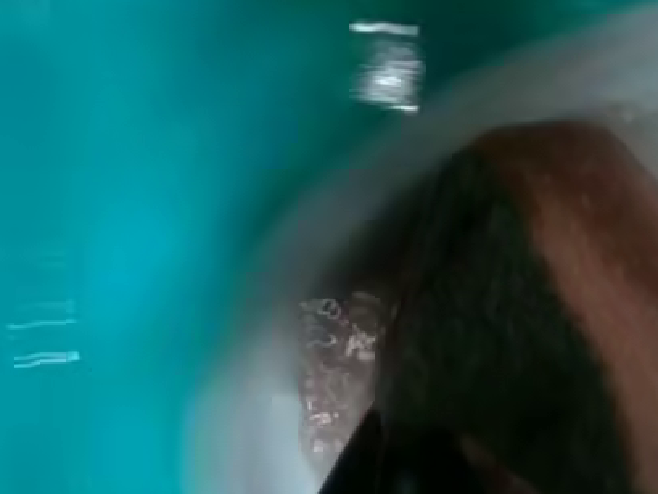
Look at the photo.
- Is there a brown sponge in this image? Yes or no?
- Yes.
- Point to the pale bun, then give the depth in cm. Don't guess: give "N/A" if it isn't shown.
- N/A
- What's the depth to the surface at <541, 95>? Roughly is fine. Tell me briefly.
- 8cm.
